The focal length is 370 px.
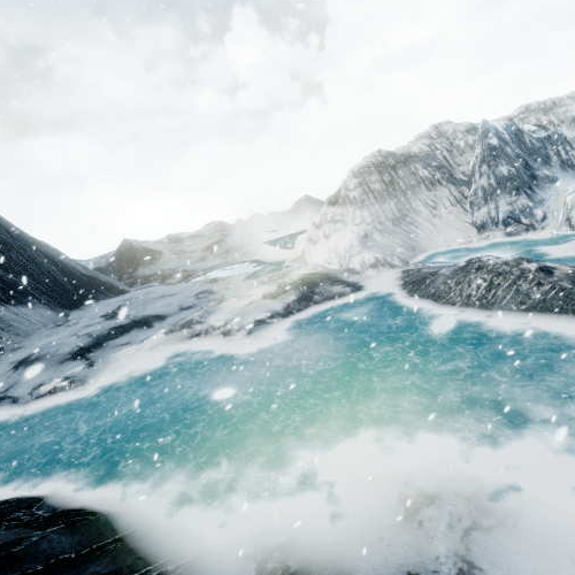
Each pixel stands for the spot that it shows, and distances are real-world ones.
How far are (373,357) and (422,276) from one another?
5126mm

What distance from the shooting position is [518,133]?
69.7ft

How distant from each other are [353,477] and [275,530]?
1.36 m

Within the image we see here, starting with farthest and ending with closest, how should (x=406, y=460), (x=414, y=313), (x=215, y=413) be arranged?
(x=414, y=313)
(x=215, y=413)
(x=406, y=460)

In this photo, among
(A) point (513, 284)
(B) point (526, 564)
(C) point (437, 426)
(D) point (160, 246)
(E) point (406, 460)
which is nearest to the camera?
(B) point (526, 564)

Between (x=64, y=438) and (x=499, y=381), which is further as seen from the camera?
(x=64, y=438)

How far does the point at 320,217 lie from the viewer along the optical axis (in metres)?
21.2

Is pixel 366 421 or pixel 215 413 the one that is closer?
pixel 366 421

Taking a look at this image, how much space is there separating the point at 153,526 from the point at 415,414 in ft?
15.4

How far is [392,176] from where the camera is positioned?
21003 millimetres

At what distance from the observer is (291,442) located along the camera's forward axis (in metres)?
6.55

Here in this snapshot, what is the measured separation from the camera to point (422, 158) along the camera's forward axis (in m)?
23.1

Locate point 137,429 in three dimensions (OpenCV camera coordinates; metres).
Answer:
(-3.56, 3.38, 8.34)

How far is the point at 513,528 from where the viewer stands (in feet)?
13.0

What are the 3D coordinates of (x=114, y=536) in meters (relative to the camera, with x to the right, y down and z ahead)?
(-2.45, 3.53, 4.85)

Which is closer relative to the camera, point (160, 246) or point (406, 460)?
point (406, 460)

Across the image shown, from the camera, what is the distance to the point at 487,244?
653 inches

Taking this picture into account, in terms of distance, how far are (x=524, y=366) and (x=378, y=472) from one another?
160 inches

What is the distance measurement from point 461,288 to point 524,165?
13054 millimetres

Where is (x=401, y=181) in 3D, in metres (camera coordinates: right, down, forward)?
(6.21, -5.71, 20.92)

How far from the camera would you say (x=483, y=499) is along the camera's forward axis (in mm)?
4384

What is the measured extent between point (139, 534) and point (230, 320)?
8.87 meters

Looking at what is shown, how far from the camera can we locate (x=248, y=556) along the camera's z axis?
4.27 meters
